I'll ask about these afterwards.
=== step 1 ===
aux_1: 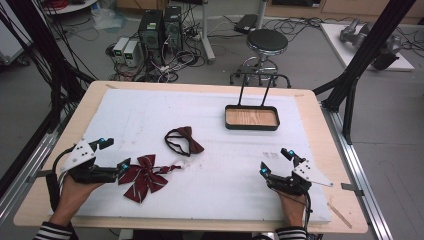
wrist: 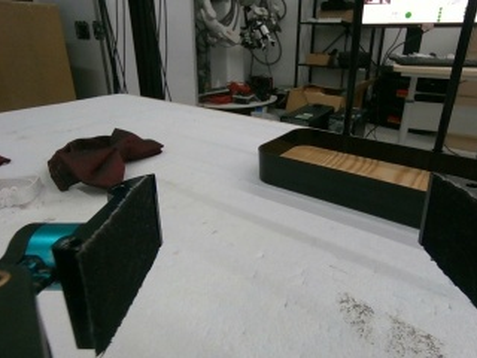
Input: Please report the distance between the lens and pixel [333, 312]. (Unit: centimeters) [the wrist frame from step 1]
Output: 16.6
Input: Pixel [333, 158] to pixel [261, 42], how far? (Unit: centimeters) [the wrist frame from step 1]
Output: 272.9
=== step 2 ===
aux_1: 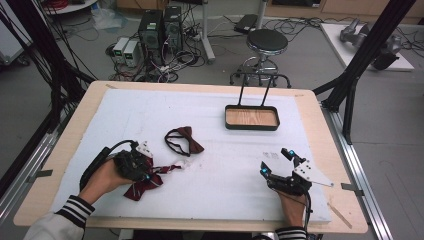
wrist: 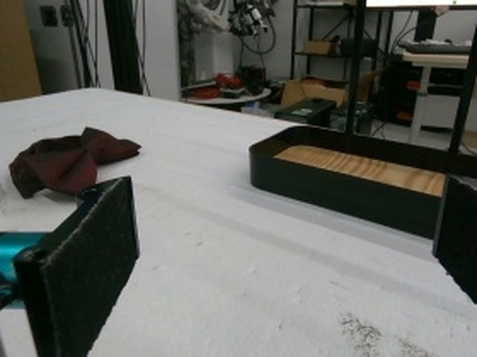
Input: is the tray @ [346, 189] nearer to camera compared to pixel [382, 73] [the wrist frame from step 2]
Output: yes
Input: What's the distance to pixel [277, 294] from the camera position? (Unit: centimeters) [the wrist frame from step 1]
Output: 17.9
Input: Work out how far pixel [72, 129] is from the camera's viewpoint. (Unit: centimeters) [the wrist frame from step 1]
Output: 47.5
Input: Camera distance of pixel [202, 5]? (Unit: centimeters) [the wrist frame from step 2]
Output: 256.4
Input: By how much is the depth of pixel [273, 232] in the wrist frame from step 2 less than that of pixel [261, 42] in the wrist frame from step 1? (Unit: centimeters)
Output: 255.4
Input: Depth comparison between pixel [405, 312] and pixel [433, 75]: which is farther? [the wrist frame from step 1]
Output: pixel [433, 75]
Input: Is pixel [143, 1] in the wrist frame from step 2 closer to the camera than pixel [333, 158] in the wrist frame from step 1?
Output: no
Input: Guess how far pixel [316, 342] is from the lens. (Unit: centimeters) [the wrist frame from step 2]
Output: 16.4
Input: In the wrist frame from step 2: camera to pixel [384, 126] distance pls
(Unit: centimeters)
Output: 263.3
